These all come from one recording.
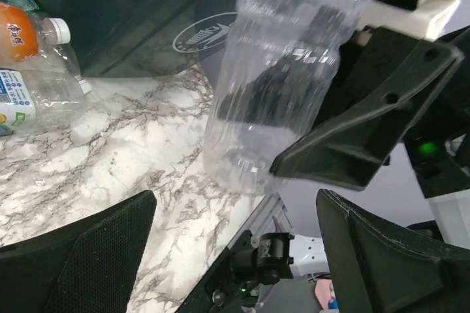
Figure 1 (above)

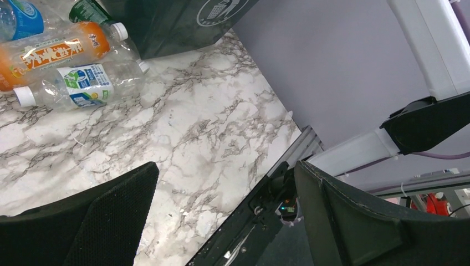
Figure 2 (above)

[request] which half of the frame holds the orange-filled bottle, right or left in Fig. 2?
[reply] left
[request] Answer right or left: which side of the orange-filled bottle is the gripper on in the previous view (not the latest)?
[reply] right
